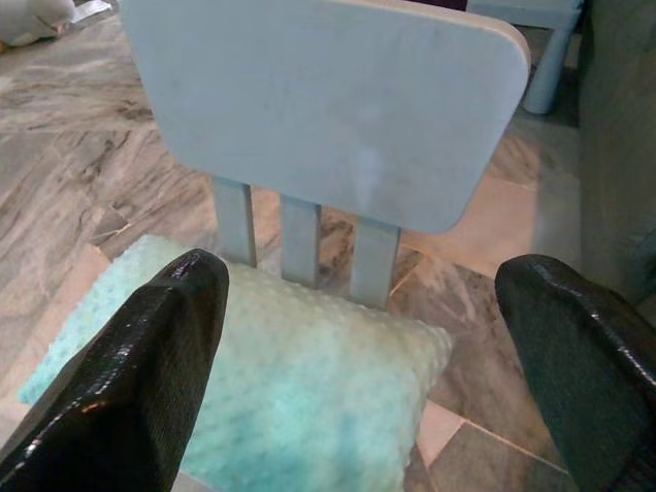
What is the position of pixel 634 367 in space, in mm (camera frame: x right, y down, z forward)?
(45, 18, 62)

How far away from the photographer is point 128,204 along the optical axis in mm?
1096

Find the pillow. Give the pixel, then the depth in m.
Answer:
(298,399), 0.395 m

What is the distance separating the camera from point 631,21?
80.6 centimetres

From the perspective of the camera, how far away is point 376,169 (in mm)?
391

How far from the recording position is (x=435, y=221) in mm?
401

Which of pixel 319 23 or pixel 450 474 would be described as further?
pixel 450 474

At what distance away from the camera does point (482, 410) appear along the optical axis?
30.48 inches

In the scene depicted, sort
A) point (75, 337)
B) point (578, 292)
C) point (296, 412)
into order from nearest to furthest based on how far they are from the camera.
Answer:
1. point (578, 292)
2. point (296, 412)
3. point (75, 337)

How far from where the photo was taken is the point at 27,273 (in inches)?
38.69

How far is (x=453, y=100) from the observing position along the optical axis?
337mm

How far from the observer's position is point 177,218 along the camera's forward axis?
1060 mm

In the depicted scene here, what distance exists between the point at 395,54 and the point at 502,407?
68.8 cm

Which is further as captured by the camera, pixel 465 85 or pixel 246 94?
pixel 246 94

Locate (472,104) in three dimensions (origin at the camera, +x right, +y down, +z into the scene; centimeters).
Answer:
(11.6, -11.4, 33.4)

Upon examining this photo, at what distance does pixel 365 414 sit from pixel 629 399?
1.164ft

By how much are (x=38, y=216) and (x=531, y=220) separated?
124.3 centimetres

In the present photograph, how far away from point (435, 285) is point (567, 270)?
2.802 feet
